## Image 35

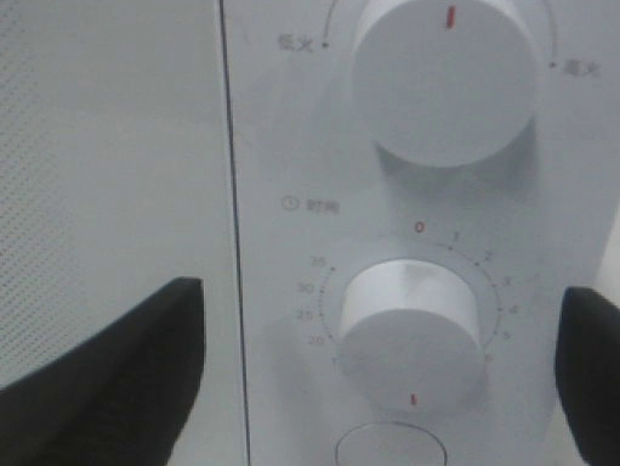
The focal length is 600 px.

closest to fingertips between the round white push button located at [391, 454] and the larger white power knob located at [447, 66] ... the larger white power knob
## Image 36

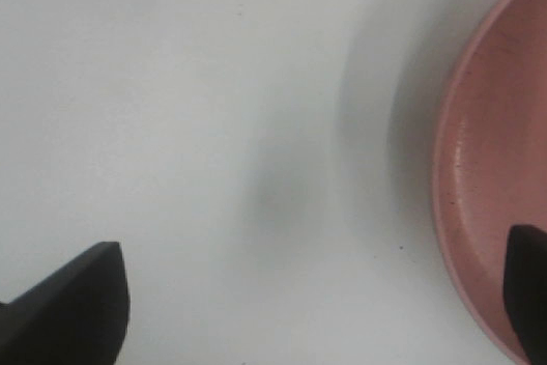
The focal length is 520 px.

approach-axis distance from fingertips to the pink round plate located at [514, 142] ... 111 mm
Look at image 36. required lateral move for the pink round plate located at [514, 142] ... right
